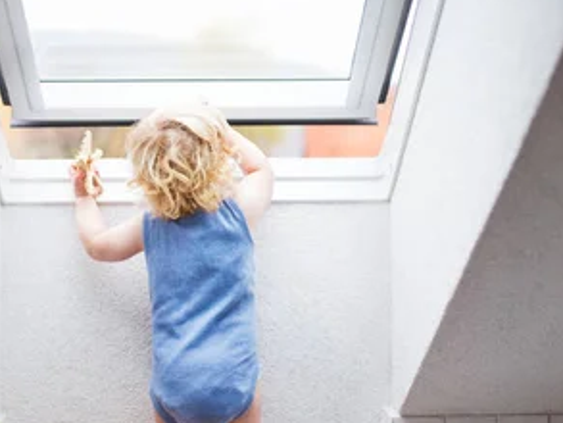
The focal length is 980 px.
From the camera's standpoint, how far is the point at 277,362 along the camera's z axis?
209 cm

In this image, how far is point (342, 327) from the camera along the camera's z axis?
211 cm

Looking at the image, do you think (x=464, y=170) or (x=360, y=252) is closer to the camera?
(x=464, y=170)

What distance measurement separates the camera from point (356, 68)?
2.07 meters

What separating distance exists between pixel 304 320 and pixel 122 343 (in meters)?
0.39

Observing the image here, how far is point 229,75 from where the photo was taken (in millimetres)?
2069

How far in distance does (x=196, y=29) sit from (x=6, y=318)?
72 cm

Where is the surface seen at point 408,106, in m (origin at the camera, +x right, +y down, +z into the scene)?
(0.24, -0.20, 1.93)

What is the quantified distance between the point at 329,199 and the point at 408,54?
339 mm

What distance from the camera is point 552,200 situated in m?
1.57

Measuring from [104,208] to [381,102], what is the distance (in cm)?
64

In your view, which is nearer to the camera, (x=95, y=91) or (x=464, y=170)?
(x=464, y=170)

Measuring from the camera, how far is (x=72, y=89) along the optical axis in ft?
6.77

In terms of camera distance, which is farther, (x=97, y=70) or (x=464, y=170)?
(x=97, y=70)

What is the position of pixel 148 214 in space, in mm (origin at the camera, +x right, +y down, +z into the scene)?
(-259, 5, 1899)

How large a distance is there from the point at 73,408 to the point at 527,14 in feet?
4.02

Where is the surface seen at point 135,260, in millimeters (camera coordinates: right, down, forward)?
(-307, 103, 2037)

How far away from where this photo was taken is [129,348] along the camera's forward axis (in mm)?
2043

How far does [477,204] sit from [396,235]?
0.44 m

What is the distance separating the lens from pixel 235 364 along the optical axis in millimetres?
1865

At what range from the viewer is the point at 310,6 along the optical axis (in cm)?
197
